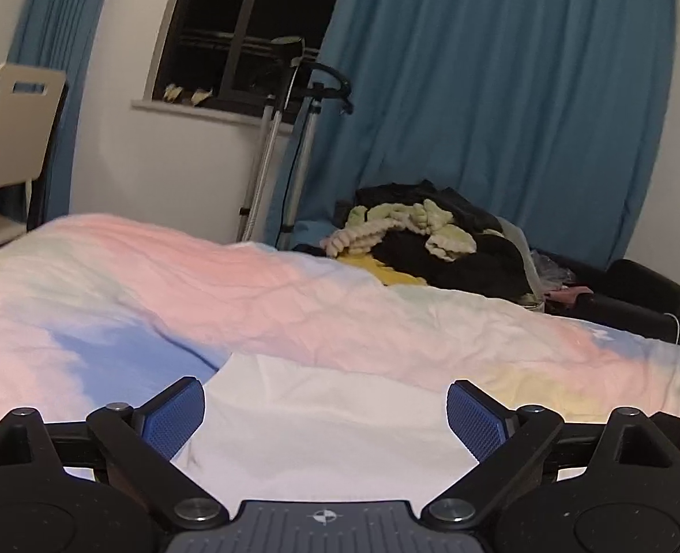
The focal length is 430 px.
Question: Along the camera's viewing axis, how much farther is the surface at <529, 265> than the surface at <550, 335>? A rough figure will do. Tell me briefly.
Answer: Around 0.7 metres deeper.

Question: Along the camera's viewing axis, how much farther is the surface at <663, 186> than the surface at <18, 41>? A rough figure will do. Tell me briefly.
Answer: Around 0.3 metres deeper.

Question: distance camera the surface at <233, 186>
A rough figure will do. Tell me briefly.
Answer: Roughly 1.7 metres.

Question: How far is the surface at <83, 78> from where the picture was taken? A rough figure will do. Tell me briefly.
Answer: 1.5 metres or so.

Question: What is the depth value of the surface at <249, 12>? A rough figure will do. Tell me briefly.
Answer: About 1.6 metres from the camera.

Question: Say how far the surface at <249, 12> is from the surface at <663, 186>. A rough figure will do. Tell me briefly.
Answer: Somewhere around 2.1 metres.

